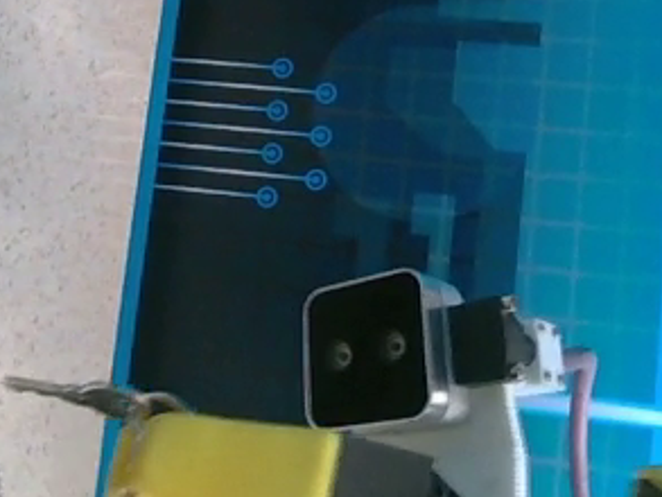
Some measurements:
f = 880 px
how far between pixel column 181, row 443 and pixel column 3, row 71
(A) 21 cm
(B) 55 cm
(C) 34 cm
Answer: C
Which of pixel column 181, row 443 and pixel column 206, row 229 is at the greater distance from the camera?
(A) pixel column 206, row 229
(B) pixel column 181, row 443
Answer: A
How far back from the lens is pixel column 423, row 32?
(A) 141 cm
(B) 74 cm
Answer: B
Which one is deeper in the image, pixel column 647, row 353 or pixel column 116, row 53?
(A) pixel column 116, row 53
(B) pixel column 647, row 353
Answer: B
